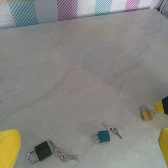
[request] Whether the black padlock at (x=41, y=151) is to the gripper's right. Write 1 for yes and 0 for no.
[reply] 0
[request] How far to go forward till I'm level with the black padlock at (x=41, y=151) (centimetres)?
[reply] 13cm
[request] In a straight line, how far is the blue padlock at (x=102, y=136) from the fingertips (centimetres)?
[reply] 25cm
